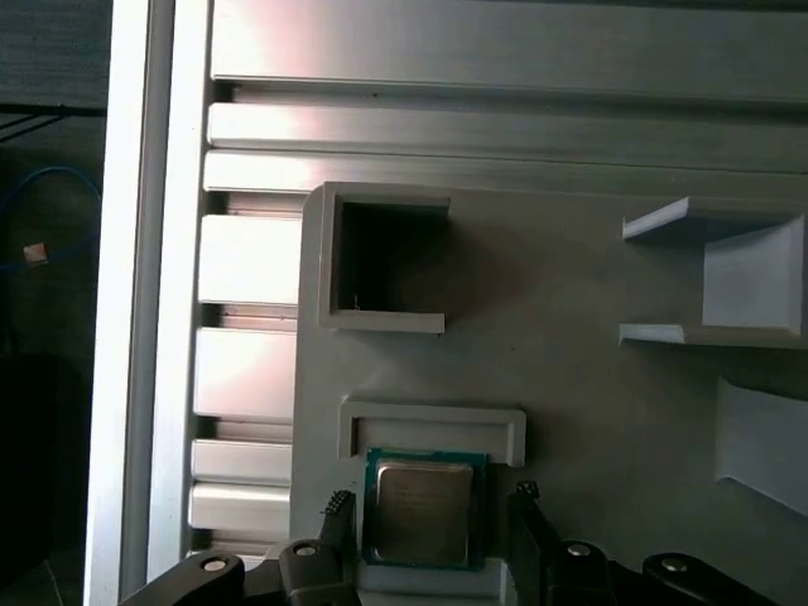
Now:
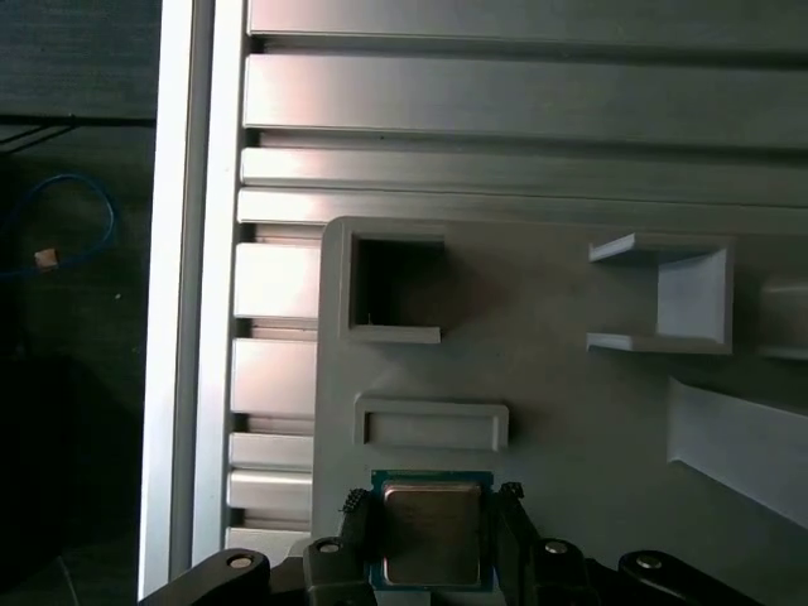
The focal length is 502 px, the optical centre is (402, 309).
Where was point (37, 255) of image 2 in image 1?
[26, 250]
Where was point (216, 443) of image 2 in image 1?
[176, 451]
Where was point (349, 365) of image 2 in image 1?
[333, 360]
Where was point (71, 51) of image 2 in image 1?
[62, 39]
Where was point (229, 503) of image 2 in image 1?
[190, 522]
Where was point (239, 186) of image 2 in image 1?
[206, 148]
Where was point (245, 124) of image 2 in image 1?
[214, 75]
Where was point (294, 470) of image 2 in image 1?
[269, 484]
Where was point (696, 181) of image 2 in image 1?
[747, 145]
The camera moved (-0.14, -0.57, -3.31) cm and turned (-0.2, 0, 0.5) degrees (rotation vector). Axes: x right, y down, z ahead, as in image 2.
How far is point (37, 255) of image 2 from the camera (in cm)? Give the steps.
In image 1: (26, 250)
Lens distortion: small
Without the rotation = (26, 250) rotated by (0.2, 0, -0.5) degrees = (25, 252)
Parallax in x = 25 - 37 = -12 px
Pixels from centre = 25 - 402 = -377 px
Depth = (focal length × move right - pixels from centre × move ahead) / parallax = (502 × (-0.14) - (-377) × (-3.31)) / (-12) = (-70.28 - 1247.87) / (-12) = -1318.15 / (-12) = 109.8 cm
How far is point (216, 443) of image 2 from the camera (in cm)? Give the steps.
In image 1: (176, 451)
Lens distortion: small
Without the rotation = (176, 451) rotated by (0.2, 0, -0.5) degrees = (177, 451)
Parallax in x = 177 - 216 = -39 px
Pixels from centre = 177 - 402 = -225 px
Depth = (focal length × move right - pixels from centre × move ahead) / parallax = (502 × (-0.14) - (-225) × (-3.31)) / (-39) = (-70.28 - 744.75) / (-39) = -815.03 / (-39) = 20.9 cm
